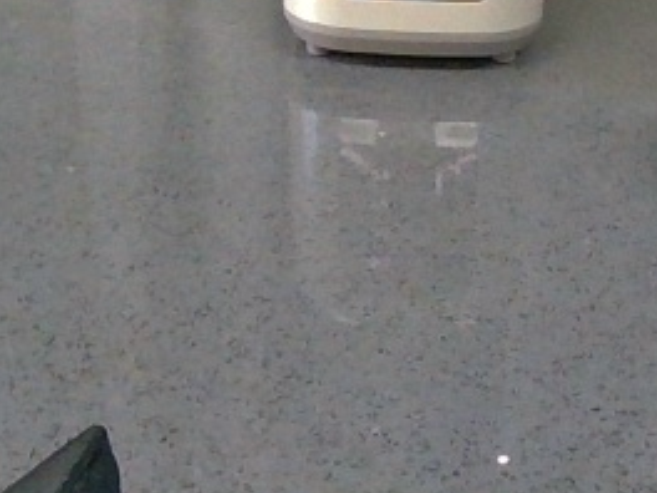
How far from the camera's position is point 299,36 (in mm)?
572

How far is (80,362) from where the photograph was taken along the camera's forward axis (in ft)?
1.143

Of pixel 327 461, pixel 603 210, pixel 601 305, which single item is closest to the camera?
pixel 327 461

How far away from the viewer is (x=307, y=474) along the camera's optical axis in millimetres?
300

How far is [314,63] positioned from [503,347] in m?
0.276

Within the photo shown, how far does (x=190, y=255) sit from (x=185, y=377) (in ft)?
0.254

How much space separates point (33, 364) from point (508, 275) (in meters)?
0.178

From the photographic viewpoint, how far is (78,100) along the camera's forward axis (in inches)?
21.08

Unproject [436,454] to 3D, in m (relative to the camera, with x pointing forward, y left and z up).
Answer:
(0.305, -0.034, -0.064)

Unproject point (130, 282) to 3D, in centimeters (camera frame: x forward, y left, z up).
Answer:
(38.8, 7.4, -1.4)

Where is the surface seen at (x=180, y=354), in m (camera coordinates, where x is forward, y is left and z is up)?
(0.350, 0.050, -0.037)

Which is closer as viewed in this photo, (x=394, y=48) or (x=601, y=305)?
(x=601, y=305)

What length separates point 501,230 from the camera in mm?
418

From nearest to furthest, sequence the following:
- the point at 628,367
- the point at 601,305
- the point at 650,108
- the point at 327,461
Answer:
the point at 327,461 → the point at 628,367 → the point at 601,305 → the point at 650,108

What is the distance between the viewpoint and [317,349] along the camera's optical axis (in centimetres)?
35.1

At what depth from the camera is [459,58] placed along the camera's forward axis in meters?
0.577

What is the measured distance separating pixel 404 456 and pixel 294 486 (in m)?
0.035

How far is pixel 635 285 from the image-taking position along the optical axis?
0.380m

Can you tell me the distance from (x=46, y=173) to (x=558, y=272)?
0.237 metres

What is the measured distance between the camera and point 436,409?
0.322 metres

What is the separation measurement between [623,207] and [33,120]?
0.293 m

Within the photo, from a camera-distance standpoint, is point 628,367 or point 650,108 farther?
point 650,108
